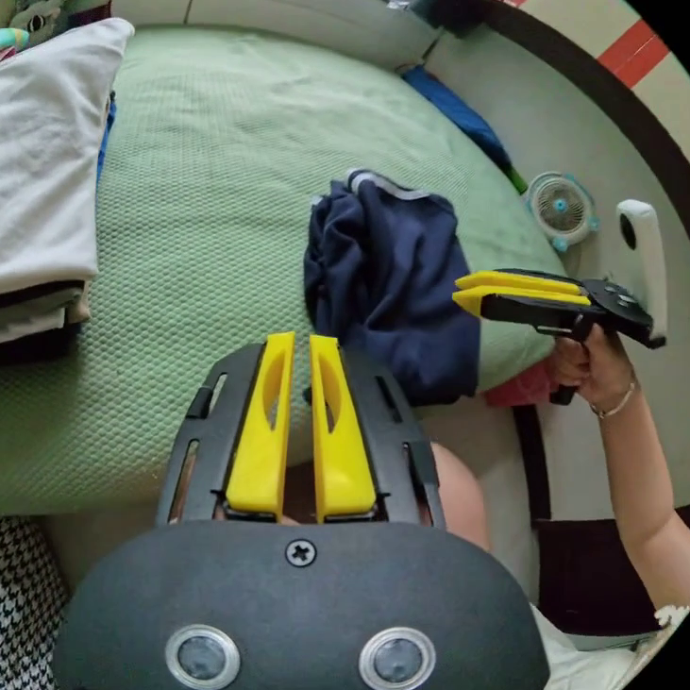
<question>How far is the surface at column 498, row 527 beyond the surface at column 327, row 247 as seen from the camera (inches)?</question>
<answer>34.4</answer>
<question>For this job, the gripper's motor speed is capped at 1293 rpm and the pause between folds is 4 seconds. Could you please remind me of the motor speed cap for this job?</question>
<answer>1293 rpm</answer>
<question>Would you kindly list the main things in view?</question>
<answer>Green bedding, folded clothes, two grippers, a person's arm</answer>
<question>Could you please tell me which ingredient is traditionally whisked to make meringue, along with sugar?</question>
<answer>Egg whites</answer>
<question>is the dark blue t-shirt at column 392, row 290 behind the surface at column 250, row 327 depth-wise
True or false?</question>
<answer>true</answer>
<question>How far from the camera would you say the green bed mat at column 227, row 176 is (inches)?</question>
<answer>11.3</answer>
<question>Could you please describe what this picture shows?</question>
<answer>A person holds a black gripper with yellow jaws beside a green-covered bed with folded clothes on it, while a similar gripper fills the foreground.</answer>
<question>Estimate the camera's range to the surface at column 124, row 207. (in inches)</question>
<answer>8.1</answer>
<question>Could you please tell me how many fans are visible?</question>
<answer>There is one fan visible.</answer>
